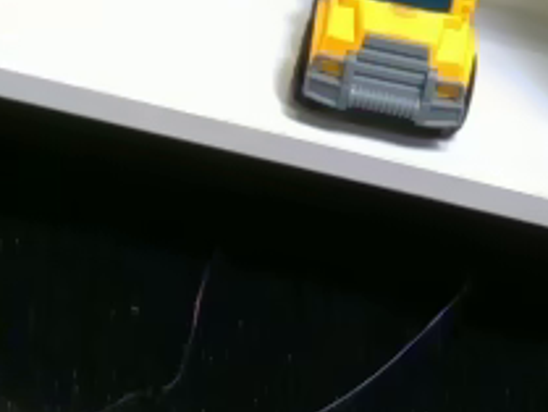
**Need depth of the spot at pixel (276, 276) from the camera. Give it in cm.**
roughly 38.2 centimetres

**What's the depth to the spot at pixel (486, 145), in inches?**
roughly 12.6 inches

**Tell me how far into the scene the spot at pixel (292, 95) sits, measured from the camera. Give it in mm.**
roughly 325 millimetres

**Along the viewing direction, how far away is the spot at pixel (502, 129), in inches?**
roughly 13.2 inches

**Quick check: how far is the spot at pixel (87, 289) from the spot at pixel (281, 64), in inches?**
roughly 4.8 inches

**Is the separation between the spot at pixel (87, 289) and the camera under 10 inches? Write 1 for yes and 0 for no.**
0

